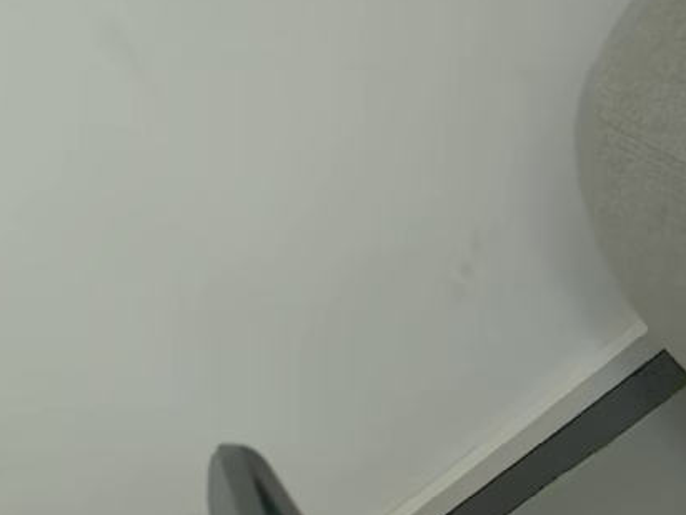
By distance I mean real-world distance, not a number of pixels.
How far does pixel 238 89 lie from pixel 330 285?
0.153m

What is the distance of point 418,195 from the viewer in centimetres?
59.9

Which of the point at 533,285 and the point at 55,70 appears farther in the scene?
the point at 533,285

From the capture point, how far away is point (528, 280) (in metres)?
0.646

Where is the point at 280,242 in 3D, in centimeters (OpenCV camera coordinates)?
(-4.4, -1.1, 58.4)

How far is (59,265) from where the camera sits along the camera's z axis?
54.5 centimetres

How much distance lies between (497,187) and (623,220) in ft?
0.636

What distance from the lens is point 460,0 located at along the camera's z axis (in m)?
0.558

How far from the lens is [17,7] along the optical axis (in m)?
0.481

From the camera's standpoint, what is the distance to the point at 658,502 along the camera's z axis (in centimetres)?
66.1

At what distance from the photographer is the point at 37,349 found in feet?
1.843

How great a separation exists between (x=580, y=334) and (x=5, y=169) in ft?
1.419

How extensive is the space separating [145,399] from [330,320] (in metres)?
0.147

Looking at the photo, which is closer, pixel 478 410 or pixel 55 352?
pixel 55 352

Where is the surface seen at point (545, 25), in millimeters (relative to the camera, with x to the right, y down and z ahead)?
(111, -135, 579)

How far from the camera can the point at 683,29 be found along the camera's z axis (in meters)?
0.397

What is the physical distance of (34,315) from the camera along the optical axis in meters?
0.551

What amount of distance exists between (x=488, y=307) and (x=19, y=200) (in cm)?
34.3

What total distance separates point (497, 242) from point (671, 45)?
242mm

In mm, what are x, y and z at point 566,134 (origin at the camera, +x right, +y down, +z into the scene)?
(133, -74, 610)
